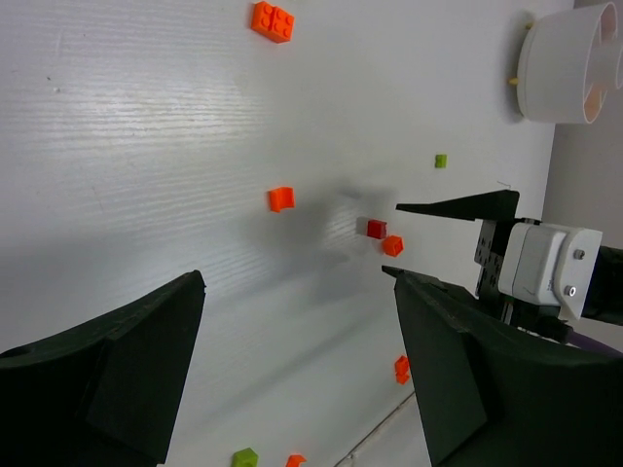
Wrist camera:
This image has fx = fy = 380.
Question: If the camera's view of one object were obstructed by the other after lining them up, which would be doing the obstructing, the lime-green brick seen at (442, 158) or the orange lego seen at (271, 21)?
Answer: the orange lego

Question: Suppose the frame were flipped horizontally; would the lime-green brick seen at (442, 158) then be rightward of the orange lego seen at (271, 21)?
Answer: no

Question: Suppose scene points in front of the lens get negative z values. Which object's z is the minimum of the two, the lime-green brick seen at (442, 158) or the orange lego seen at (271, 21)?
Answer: the lime-green brick

